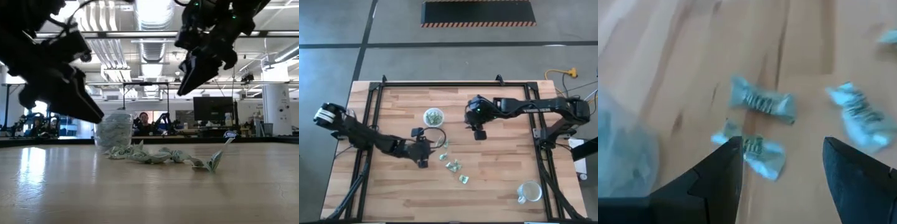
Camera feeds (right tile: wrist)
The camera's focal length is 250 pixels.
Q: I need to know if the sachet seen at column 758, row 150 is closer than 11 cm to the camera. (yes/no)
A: no
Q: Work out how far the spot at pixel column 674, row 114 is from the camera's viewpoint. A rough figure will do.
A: 22 cm
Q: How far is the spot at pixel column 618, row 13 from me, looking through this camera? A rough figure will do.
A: 34 cm
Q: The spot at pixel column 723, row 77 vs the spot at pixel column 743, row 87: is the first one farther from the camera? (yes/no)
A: yes
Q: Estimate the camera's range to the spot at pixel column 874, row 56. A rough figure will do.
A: 18 cm
